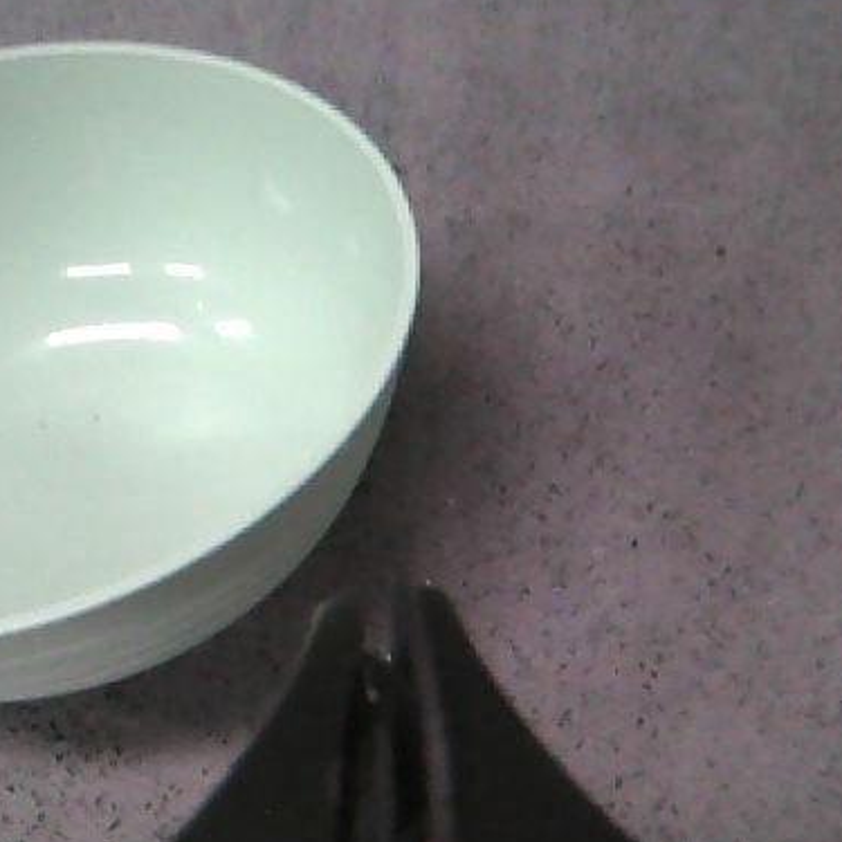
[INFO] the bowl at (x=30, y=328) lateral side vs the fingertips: left
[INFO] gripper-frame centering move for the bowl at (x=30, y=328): 0.113 m to the left; 0.039 m down
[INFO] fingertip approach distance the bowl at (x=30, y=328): 0.242 m
